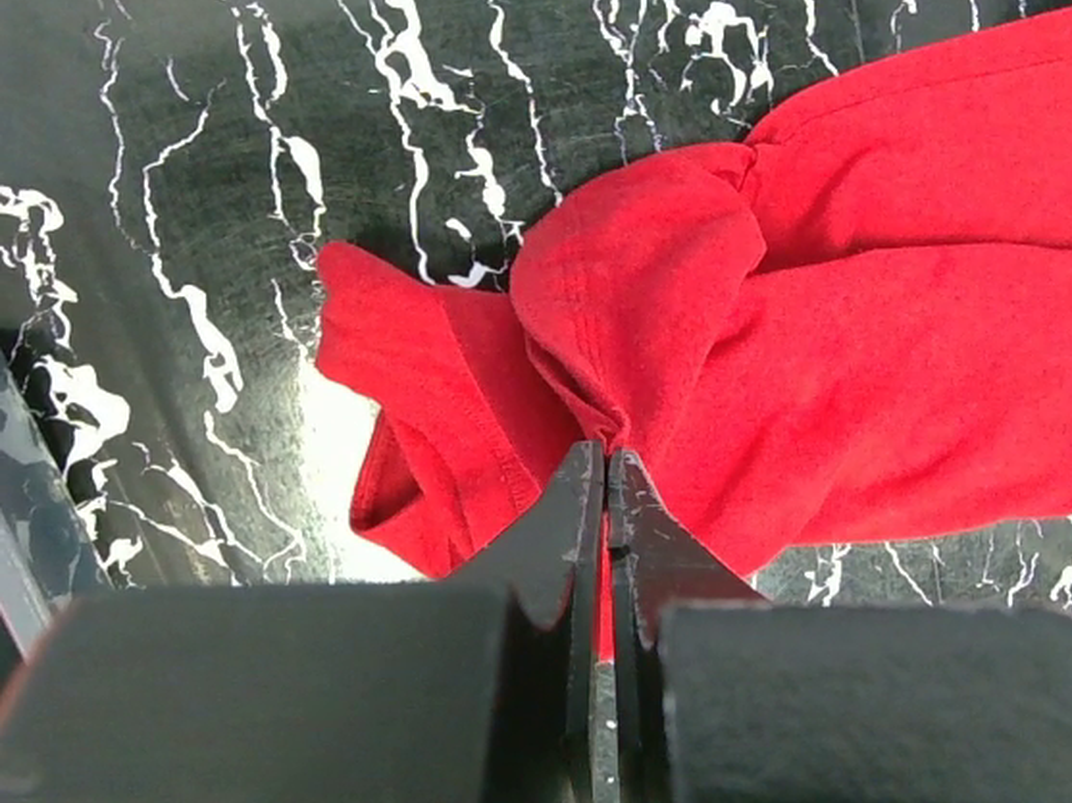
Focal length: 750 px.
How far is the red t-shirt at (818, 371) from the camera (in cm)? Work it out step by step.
Physical size ≈ 19.9 cm
Edge pixels: (764, 118), (855, 542)
Apparent size = √((855 - 764)² + (542 - 118)²) = 434 px
Distance = focal length × physical size / apparent size = 750 × 19.9 / 434 = 34.4 cm
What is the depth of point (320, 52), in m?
0.295
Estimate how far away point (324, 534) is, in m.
0.322
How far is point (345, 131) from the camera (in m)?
0.300
